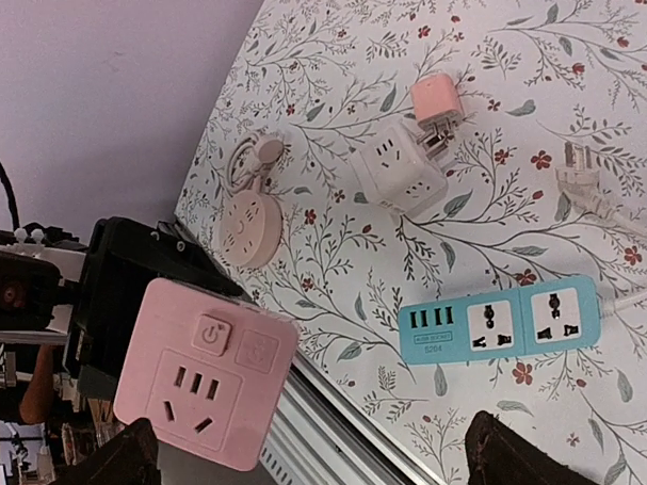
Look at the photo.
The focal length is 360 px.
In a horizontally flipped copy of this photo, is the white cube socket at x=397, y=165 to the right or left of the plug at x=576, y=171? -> Right
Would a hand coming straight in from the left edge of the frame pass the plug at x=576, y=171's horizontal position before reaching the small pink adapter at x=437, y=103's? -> No
